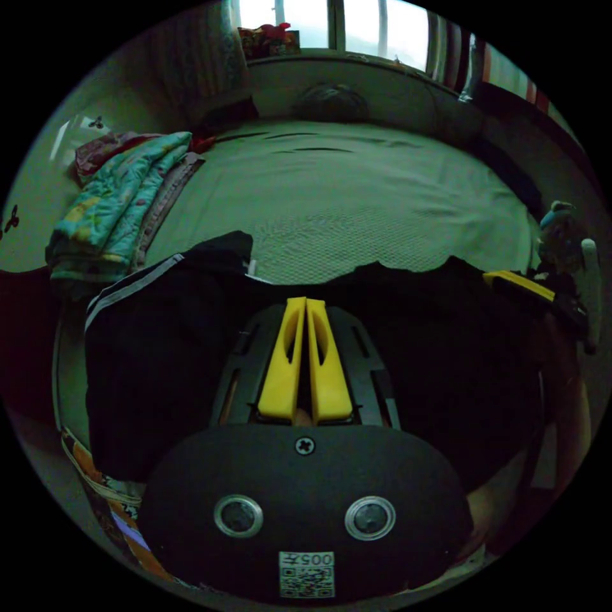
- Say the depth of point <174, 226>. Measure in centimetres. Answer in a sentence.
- The depth is 44.3 cm.
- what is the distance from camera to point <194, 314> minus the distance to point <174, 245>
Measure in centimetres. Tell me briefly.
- Around -18.5 cm, I think.
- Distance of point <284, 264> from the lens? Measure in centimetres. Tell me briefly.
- About 35.0 cm.
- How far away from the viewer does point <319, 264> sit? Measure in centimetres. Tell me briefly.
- 34.7 cm or so.
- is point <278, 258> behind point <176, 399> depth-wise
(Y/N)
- Y.
